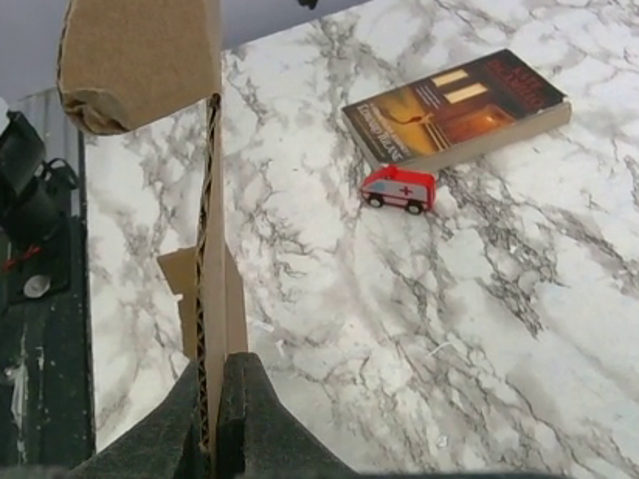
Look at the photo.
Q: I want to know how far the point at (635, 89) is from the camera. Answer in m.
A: The depth is 0.668 meters.
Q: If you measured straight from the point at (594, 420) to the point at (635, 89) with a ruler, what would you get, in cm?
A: About 37.5 centimeters apart.
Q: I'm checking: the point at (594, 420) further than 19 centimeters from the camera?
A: Yes.
